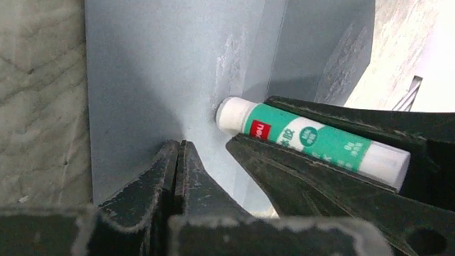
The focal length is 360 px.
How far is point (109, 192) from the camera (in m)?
0.136
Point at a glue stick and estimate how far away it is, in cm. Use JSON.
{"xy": [360, 155], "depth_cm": 12.3}
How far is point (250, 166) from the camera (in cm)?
15.1
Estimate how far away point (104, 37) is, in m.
0.105
